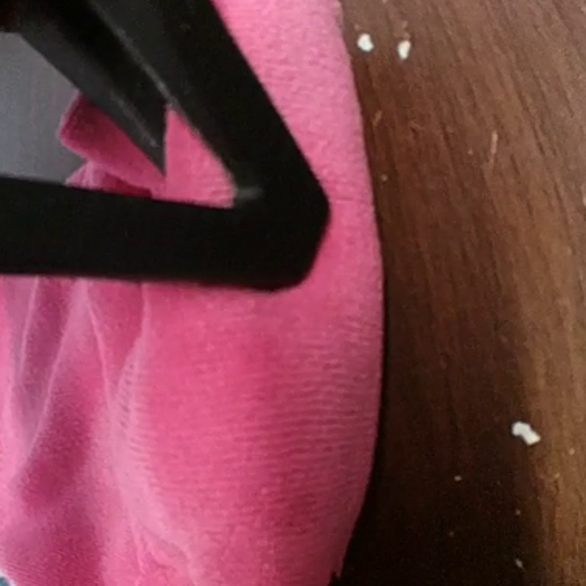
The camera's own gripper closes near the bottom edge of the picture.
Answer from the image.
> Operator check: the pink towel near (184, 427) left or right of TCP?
Left
